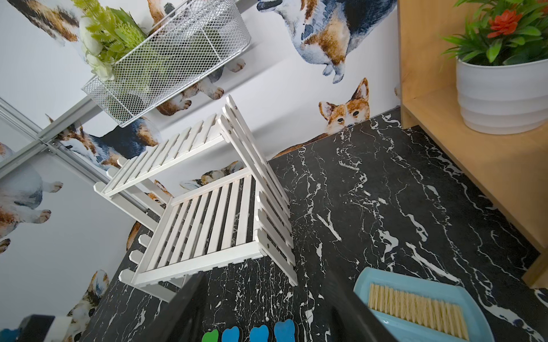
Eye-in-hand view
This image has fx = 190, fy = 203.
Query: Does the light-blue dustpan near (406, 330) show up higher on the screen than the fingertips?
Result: No
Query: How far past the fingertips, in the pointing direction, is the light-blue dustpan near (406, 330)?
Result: About 3 inches
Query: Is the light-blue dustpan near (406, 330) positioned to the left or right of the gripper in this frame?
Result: Right
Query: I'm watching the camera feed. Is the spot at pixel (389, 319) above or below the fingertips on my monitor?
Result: Below
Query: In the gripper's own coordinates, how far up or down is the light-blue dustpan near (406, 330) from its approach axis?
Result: 8 inches down
